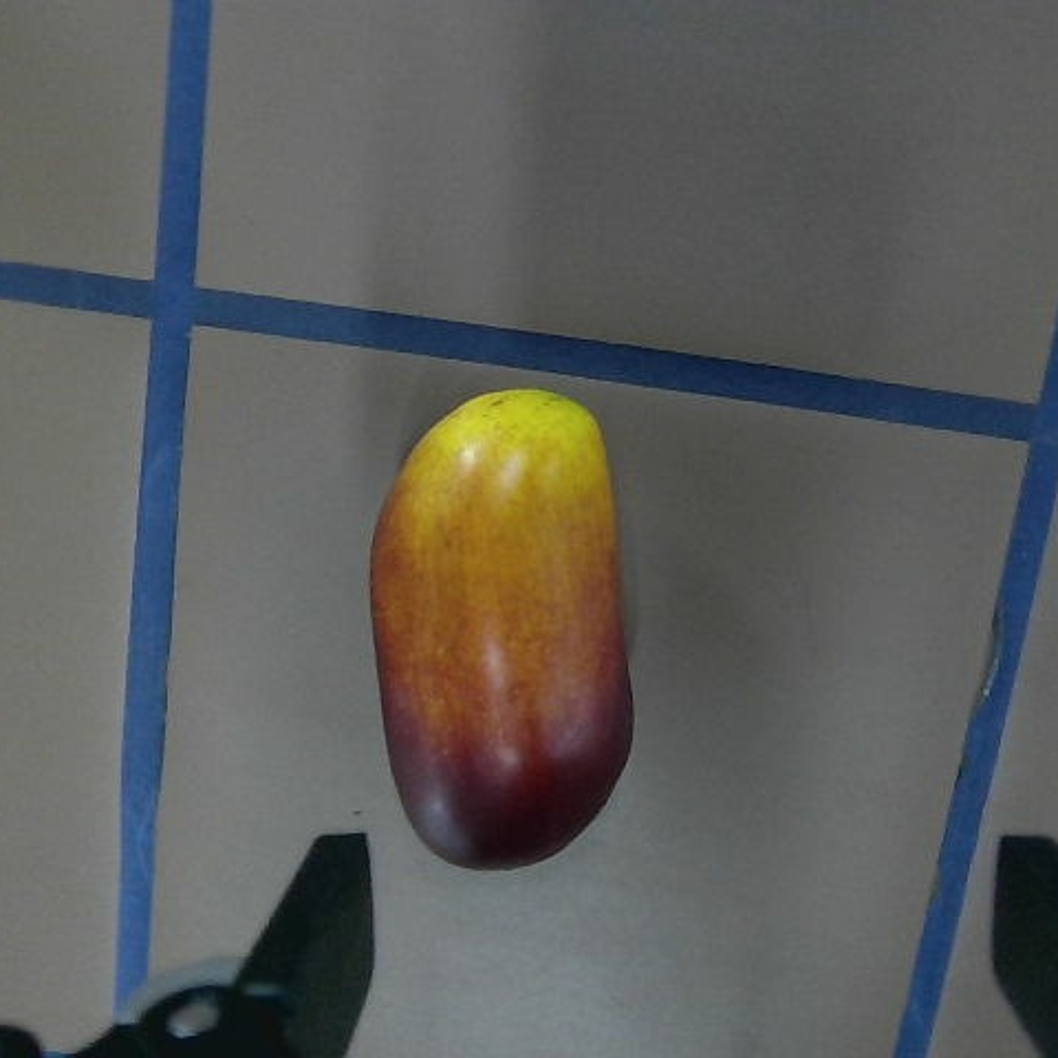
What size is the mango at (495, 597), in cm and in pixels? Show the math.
Physical size ≈ 11.5 cm
Opposite edges: (478, 397), (520, 865)
Apparent size = √((520 - 478)² + (865 - 397)²) = 470 px
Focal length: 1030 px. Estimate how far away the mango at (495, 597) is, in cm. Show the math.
Depth = focal length × physical size / apparent size = 1030 × 11.5 / 470 = 25.2 cm
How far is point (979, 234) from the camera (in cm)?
27.1
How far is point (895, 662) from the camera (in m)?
0.298
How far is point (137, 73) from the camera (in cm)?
26.5
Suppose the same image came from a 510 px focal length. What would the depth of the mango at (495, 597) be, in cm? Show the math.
Depth = focal length × physical size / apparent size = 510 × 11.5 / 470 = 12.5 cm
